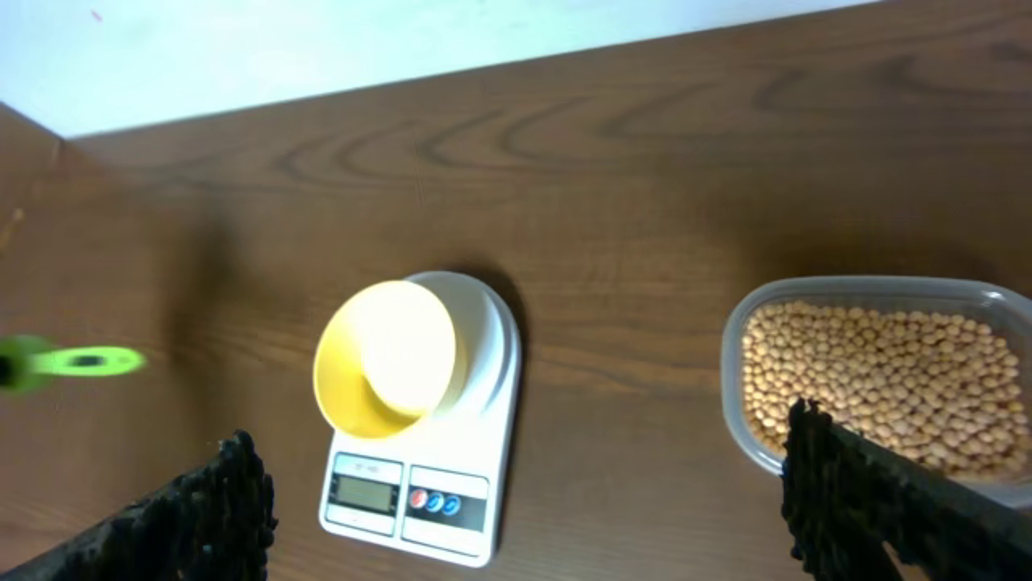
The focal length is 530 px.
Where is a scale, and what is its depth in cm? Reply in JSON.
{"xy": [413, 484], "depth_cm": 40.4}
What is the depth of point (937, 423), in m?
0.281
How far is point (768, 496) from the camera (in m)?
0.339
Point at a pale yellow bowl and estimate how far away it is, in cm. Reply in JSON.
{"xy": [389, 373], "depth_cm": 42.3}
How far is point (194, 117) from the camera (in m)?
0.747
